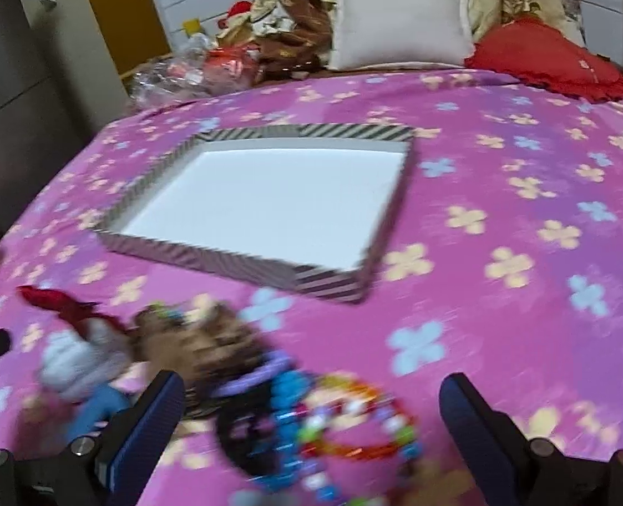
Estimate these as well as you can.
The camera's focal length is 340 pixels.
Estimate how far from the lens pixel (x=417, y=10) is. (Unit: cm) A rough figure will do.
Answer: 76
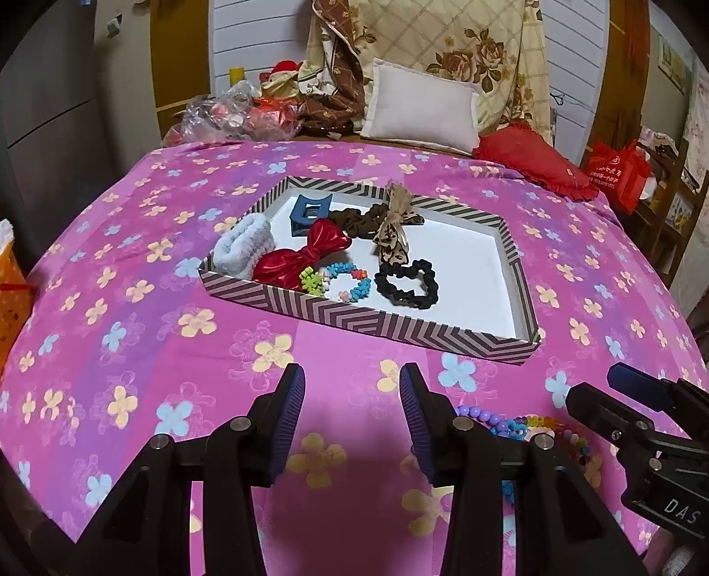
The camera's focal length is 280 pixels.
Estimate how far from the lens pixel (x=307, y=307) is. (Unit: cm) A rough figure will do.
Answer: 24
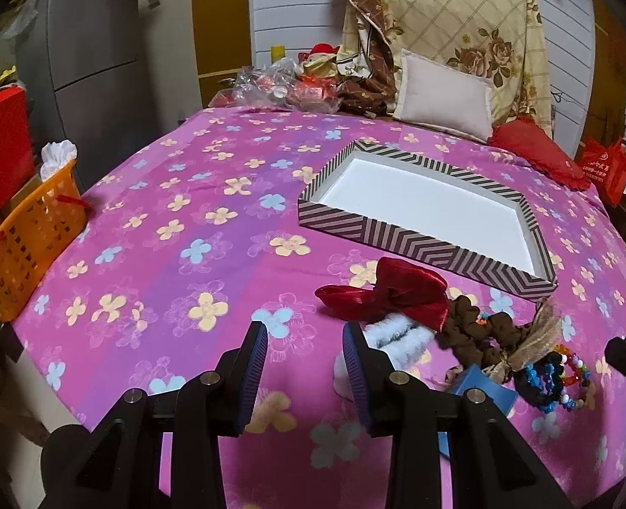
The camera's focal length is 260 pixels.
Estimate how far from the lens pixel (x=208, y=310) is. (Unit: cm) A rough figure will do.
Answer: 23
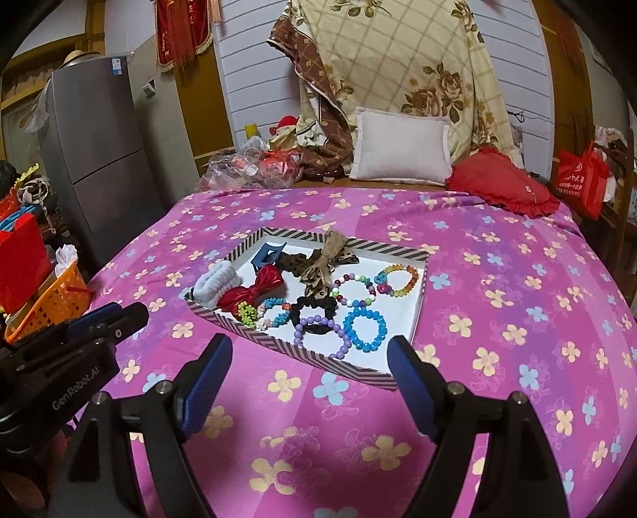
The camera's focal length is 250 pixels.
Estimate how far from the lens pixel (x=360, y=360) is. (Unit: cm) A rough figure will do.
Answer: 27
